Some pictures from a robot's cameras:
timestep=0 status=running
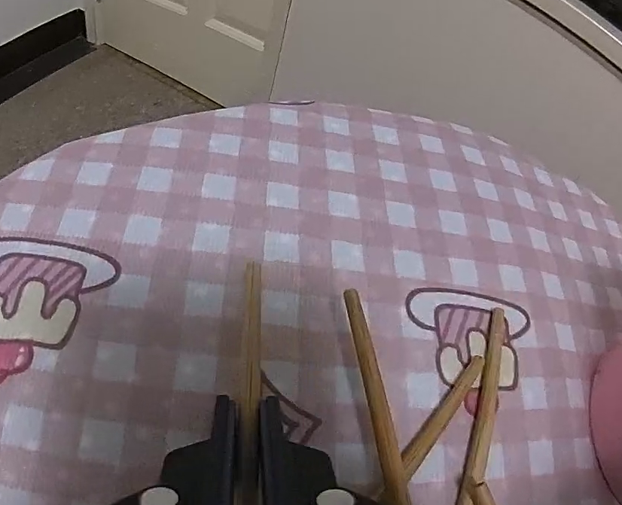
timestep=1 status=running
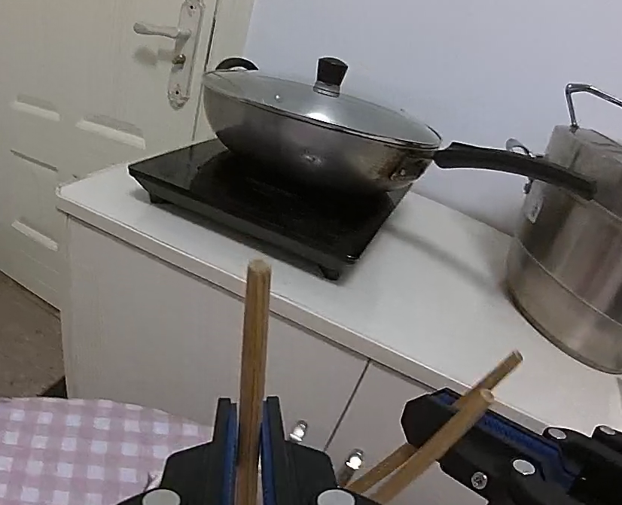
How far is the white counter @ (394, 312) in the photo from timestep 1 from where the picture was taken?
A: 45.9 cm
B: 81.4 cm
A
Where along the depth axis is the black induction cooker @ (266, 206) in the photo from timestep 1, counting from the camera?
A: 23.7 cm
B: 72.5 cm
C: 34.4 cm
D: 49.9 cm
D
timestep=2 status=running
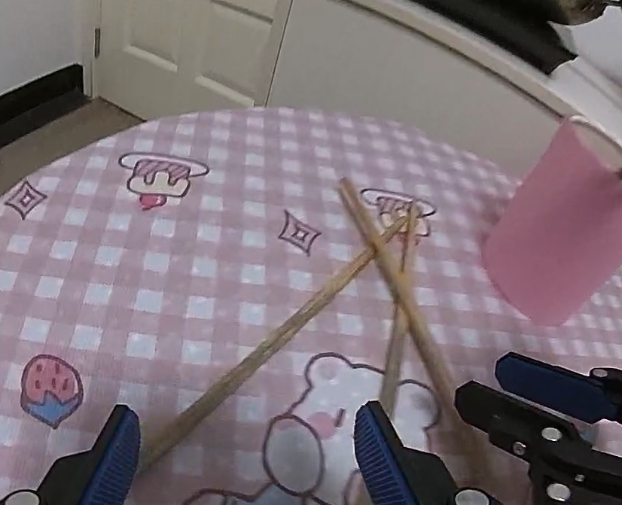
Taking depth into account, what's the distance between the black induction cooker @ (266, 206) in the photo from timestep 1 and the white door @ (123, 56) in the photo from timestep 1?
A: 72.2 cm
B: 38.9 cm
A
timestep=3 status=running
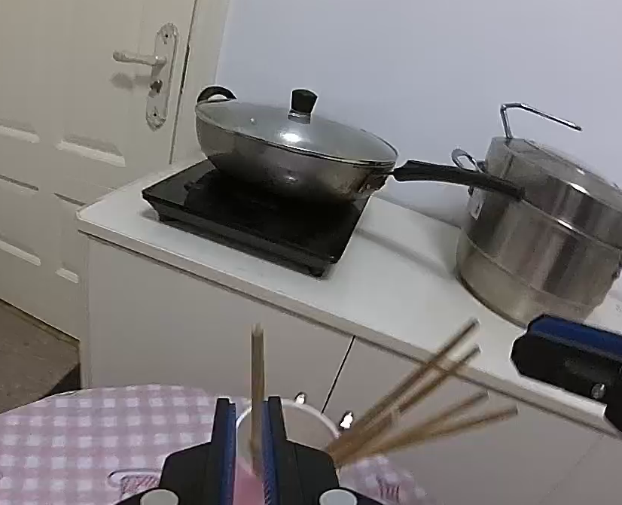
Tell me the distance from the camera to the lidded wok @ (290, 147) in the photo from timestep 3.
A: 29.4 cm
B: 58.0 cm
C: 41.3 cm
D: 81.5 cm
B
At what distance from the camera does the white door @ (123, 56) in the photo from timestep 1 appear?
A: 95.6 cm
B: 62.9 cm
A
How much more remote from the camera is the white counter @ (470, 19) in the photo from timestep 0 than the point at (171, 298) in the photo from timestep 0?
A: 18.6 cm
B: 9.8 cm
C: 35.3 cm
A
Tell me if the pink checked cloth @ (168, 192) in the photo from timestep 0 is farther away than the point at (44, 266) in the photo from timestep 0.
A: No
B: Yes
B
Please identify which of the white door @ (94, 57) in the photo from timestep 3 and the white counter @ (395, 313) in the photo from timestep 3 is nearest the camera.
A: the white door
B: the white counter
B
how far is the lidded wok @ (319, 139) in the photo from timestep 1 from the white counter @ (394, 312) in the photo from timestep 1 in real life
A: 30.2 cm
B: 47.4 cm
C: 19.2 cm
C
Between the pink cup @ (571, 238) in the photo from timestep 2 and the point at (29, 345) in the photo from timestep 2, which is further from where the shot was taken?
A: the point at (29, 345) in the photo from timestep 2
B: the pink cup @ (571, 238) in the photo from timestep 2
B
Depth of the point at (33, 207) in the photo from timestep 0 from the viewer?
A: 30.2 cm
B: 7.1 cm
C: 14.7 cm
C
